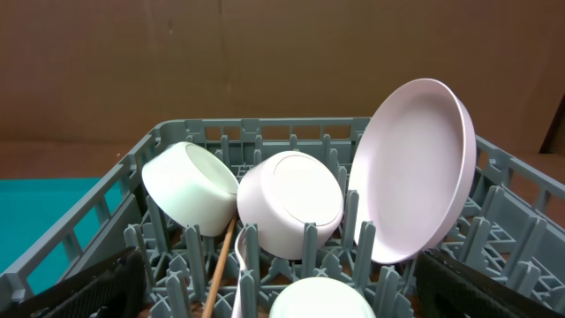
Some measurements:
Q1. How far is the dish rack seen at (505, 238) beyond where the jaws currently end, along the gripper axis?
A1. Roughly 20.0 cm

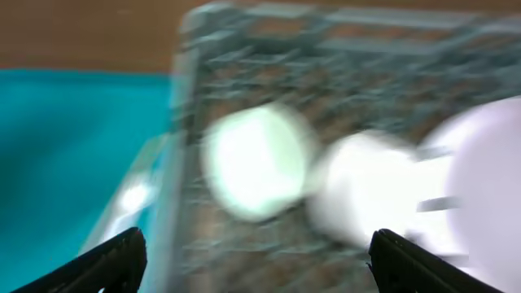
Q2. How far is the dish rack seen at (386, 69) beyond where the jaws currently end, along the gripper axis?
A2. Roughly 29.8 cm

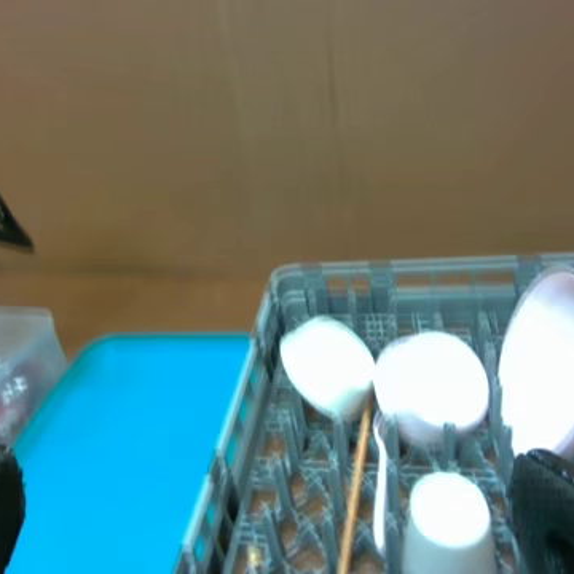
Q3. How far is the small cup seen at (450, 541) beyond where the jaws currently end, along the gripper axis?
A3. Roughly 18.6 cm

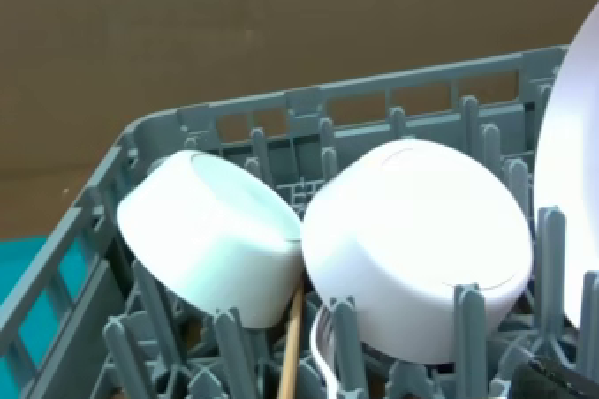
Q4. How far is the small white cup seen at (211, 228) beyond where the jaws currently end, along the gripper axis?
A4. Roughly 18.4 cm

